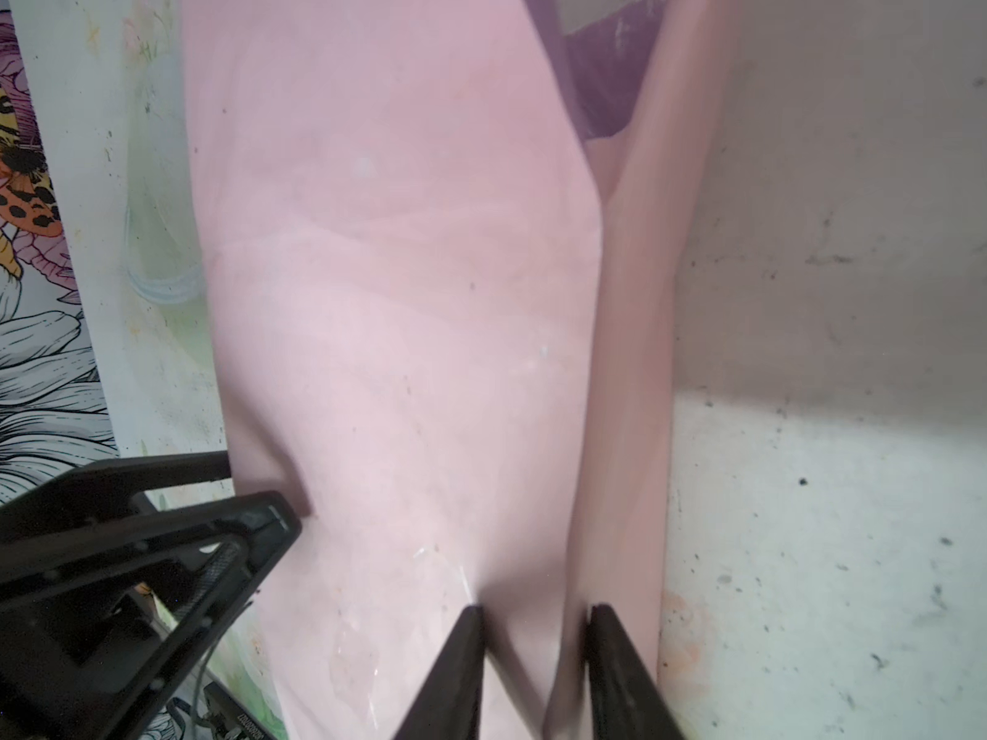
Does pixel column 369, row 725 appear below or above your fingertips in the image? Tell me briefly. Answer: Pixel column 369, row 725 appears below the fingertips in the image.
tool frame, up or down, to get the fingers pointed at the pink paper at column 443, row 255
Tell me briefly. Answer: You'd move up.
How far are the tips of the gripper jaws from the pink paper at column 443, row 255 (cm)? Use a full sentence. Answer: The separation between the fingertips and the pink paper at column 443, row 255 measures 7.7 cm.
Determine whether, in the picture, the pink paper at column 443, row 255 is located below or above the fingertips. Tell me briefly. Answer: In the picture, the pink paper at column 443, row 255 is above the fingertips.
